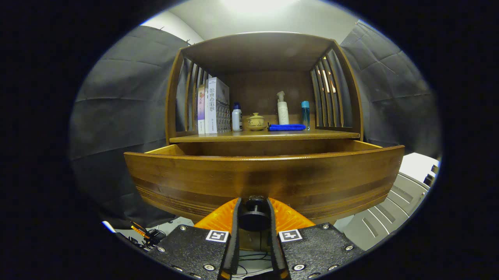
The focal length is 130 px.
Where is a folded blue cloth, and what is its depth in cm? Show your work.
Location: (287, 127)
Endpoints: (268, 128), (306, 127)
Apparent size = √((306 − 268)² + (128 − 127)²) = 38 px
Actual size ≈ 13.9 cm
Depth = focal length × actual size / apparent size = 130 × 13.9 / 38 = 47.6 cm
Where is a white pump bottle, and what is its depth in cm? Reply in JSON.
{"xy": [282, 109], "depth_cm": 51.2}
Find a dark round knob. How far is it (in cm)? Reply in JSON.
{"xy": [253, 218], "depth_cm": 10.1}
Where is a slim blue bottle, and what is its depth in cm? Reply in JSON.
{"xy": [305, 115], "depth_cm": 49.7}
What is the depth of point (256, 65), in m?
0.486
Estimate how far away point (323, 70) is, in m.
0.369
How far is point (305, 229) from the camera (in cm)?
6.2
